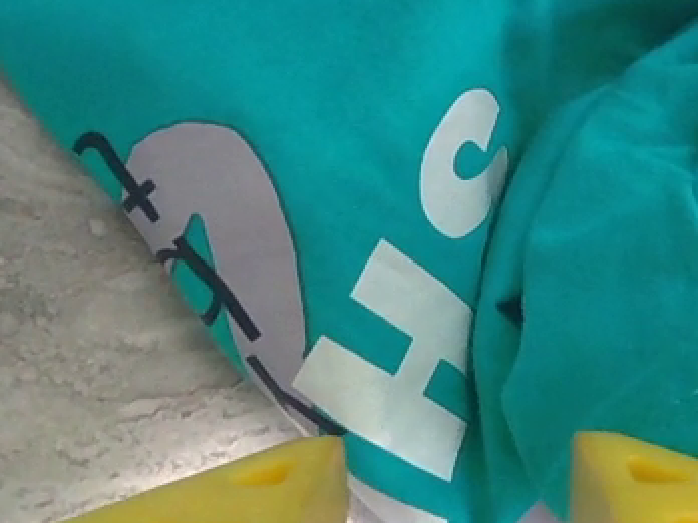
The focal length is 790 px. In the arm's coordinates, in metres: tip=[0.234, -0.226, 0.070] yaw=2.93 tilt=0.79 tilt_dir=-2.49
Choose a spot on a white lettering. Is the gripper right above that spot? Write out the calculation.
White lettering: at (418, 383)
Where the gripper would land: (348, 437)
Gap right in the image ≈ 0.013 m
Gap up in the image ≈ 0.007 m
Image right, in the arm's axes = (cos(yaw), sin(yaw)) = (cos(2.93), sin(2.93)) = (-0.978, 0.210)
Image up, in the arm's axes = (-sin(yaw), cos(yaw)) = (-0.210, -0.978)
Move = gap right * image right + gap up * image up = 0.013 * (-0.978, 0.210) + 0.007 * (-0.210, -0.978) = (-0.014, -0.004) m
Goal = tip + move = (0.234, -0.226) + (-0.014, -0.004) = (0.220, -0.230) m
Length of the move = sqrt((-0.014)^2 + (-0.004)^2) = 0.015 m
Lined up (within 0.02 m)? 0.015 < 0.02, so yes
